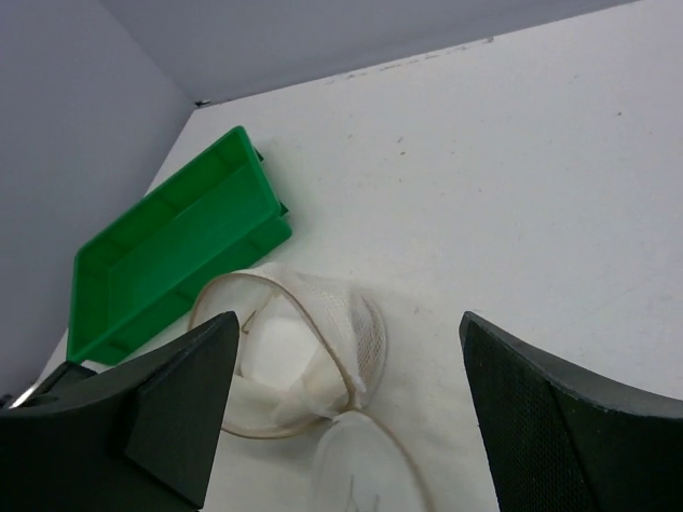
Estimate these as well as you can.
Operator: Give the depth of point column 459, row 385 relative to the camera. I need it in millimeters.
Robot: 378 millimeters
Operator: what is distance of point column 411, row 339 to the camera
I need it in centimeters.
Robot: 42.3 centimeters
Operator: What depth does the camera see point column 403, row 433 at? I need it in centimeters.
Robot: 37.9 centimeters
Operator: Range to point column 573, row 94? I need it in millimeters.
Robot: 483 millimeters
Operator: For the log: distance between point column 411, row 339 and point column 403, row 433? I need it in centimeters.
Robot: 8.9 centimeters
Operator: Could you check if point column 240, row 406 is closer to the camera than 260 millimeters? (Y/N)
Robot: N
